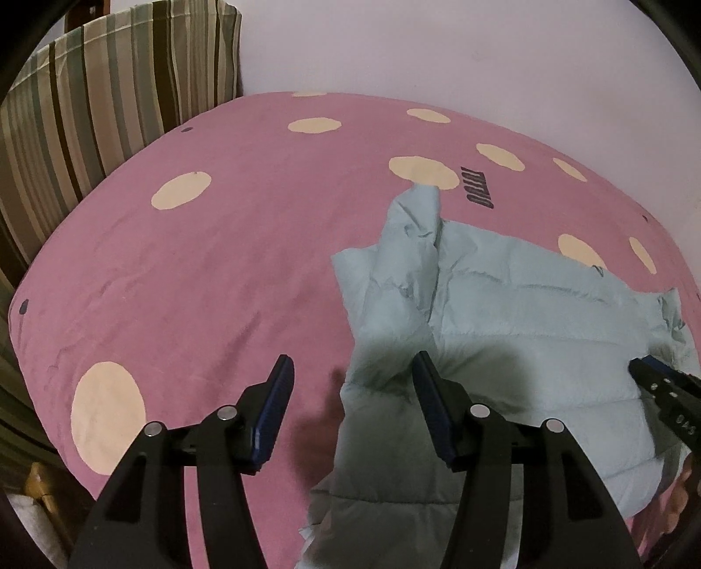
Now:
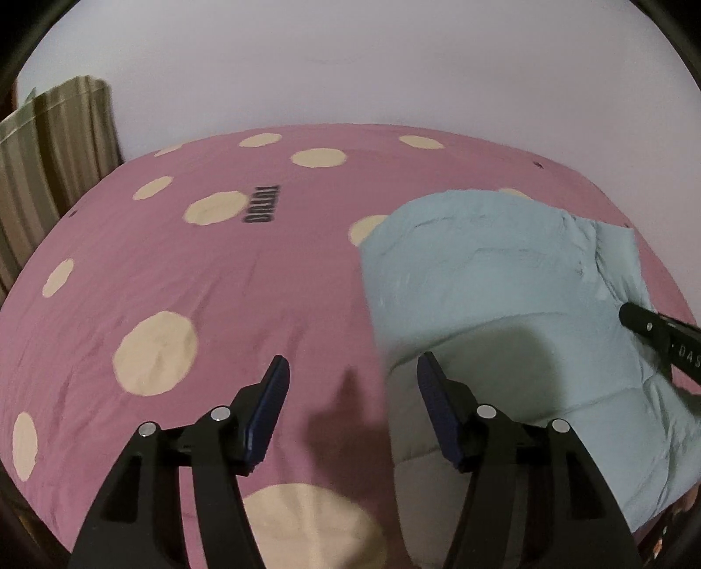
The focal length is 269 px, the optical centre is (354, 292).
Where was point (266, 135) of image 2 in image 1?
[433, 113]
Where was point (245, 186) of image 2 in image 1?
[446, 161]
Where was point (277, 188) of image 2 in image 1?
[482, 176]
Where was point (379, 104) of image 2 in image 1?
[532, 118]
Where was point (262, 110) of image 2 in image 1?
[421, 86]
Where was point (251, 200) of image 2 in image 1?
[462, 178]
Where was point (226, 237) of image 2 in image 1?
[457, 209]
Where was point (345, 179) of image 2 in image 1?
[534, 188]
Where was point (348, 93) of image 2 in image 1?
[507, 99]
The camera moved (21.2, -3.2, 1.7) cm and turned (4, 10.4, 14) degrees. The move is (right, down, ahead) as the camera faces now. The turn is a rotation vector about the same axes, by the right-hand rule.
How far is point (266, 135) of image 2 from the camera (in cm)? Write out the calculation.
In image 1: (433, 113)
Lens distortion: too large to triangulate
Depth by eye ≈ 59.2 cm
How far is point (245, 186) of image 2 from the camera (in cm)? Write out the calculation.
In image 1: (446, 161)
Lens distortion: too large to triangulate
Depth by eye ≈ 40.7 cm
